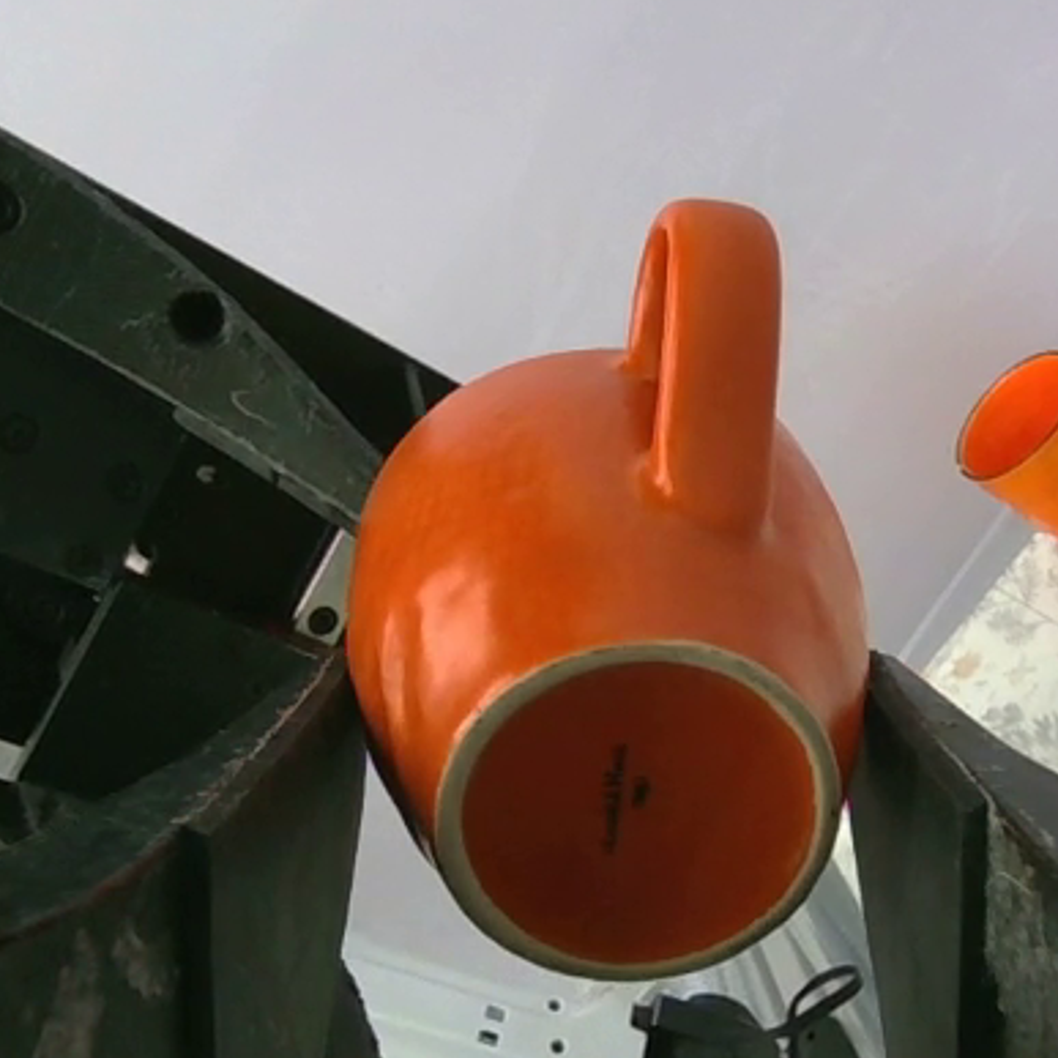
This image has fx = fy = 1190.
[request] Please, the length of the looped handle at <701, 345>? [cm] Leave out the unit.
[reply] 3.1
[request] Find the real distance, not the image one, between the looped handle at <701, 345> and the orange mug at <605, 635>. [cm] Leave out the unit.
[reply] 2.9
